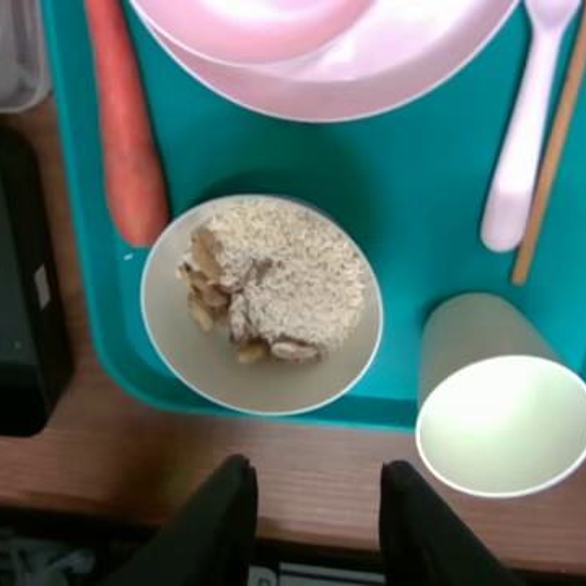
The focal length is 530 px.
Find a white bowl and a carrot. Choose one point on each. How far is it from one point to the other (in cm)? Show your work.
White bowl: pixel (272, 388), depth ≈ 28.8 cm
Carrot: pixel (134, 181), depth ≈ 25.7 cm
Gap in the image plane ≈ 12.4 cm
Depth gap = 28.8 - 25.7 = 3.1 cm
Straight-line distance = √(gap in the image plane² + depth gap²) = √(12.4² + 3.1²) = 12.8 cm
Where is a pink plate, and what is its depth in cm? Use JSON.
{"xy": [412, 41], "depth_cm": 23.5}
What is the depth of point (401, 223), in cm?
27.8
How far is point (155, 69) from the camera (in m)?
0.26
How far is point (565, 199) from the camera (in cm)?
26.5
